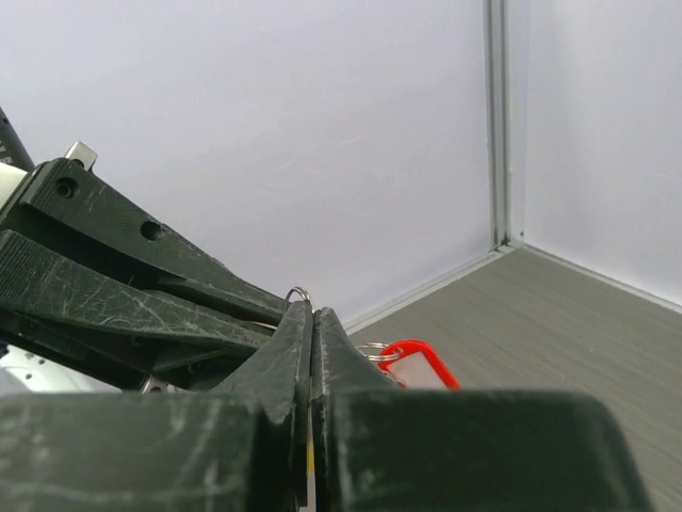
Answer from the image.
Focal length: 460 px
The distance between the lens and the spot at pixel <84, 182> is 16.2 cm.
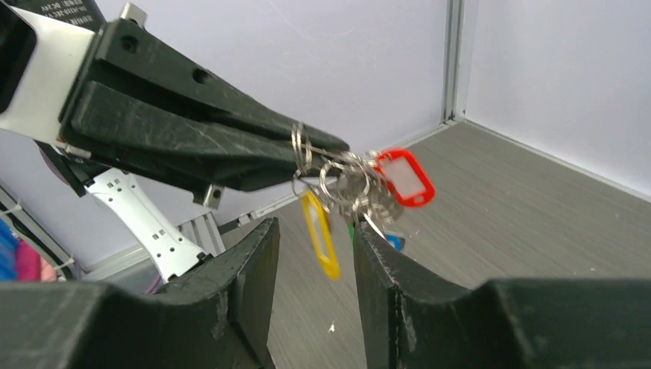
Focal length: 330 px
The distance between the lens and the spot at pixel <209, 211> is 79.4 cm.
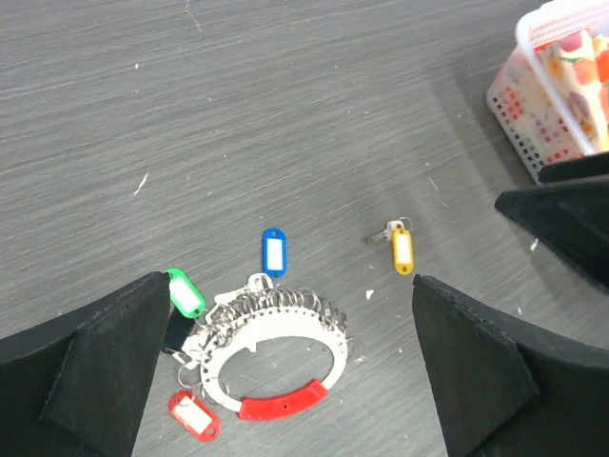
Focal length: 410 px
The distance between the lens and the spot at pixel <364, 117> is 46.8 cm.
